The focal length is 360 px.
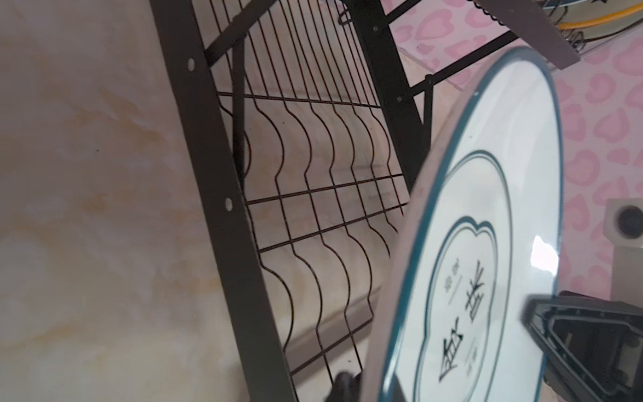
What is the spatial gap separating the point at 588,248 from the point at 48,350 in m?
0.832

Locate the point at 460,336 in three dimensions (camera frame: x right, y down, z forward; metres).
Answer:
(0.060, 0.054, 0.150)

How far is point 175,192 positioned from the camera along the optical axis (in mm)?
290

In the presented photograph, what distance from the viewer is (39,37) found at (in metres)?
0.260

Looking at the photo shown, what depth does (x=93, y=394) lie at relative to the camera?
0.748 ft

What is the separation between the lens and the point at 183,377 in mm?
260

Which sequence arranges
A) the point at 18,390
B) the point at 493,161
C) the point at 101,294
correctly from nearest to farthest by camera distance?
1. the point at 493,161
2. the point at 18,390
3. the point at 101,294

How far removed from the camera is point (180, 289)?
0.897ft

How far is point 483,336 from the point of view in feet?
0.549

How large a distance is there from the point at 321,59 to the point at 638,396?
0.398 metres

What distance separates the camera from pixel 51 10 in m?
0.269

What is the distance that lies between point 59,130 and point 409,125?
0.345 m

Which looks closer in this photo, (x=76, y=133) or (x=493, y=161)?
(x=493, y=161)

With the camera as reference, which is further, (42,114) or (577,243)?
(577,243)

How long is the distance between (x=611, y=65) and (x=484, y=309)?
77.9 cm

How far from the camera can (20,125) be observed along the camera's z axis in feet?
0.788

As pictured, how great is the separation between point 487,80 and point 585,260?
2.525ft

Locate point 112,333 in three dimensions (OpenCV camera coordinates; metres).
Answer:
(-0.125, 0.075, 0.241)

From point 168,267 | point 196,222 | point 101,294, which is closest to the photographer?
point 101,294

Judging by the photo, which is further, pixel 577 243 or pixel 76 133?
pixel 577 243

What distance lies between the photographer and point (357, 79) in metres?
0.466

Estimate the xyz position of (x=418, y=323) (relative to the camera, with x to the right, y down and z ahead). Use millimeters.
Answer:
(33, 39, 121)

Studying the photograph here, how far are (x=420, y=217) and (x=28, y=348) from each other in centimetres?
23.4
